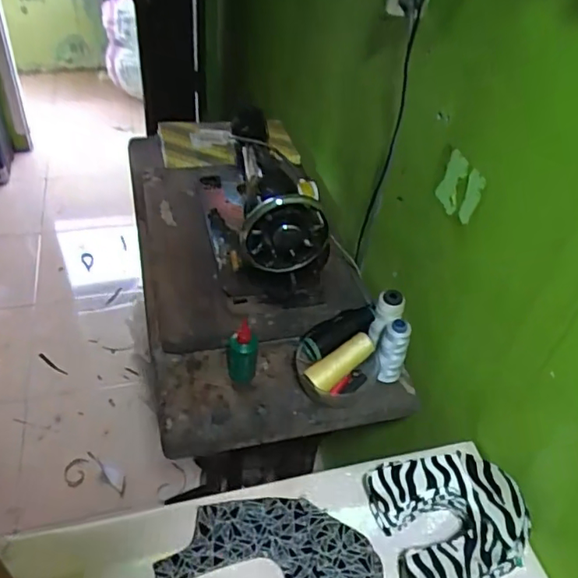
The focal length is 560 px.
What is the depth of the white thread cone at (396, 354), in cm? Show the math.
Endpoints: (401, 318), (382, 382)
Actual span ≈ 10.2 cm
Span in pixels = √((401 - 382)² + (382 - 318)²) = 67 px
Distance = focal length × actual span / span in pixels = 560 × 10.2 / 67 = 85.3 cm
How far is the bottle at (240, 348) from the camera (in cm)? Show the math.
Endpoints: (244, 319), (241, 385)
Actual span ≈ 9.8 cm
Span in pixels = √((244 - 241)² + (385 - 319)²) = 66 px
Distance = focal length × actual span / span in pixels = 560 × 9.8 / 66 = 83.2 cm
